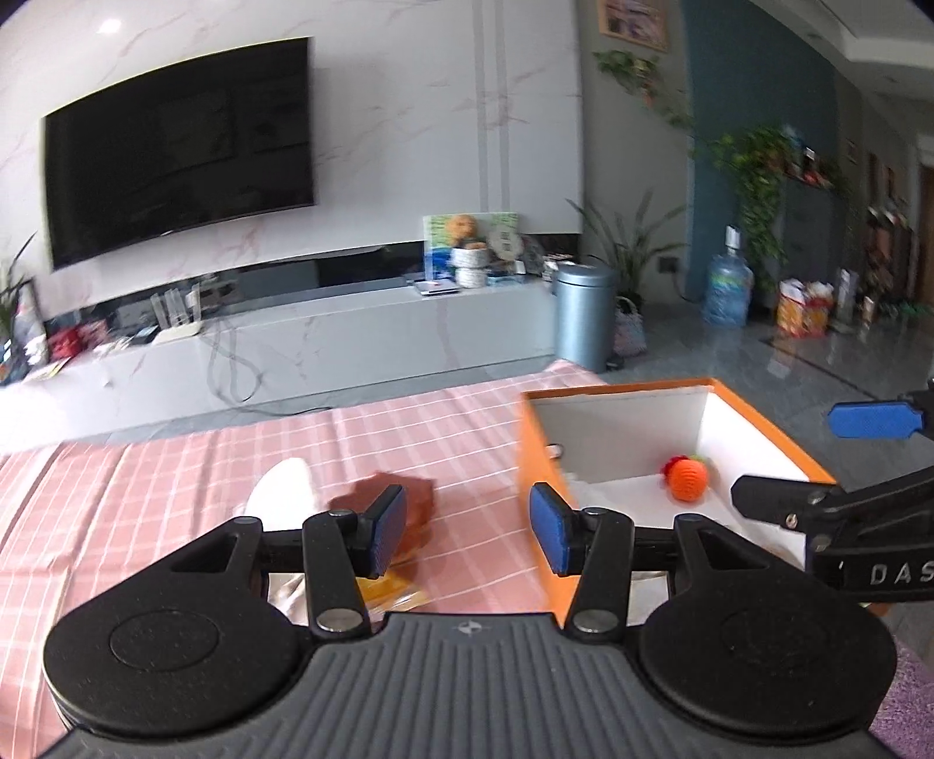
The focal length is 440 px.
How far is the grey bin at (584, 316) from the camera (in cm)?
168.4
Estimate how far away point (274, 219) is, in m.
1.49
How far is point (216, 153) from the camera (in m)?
1.23
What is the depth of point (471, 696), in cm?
4.7
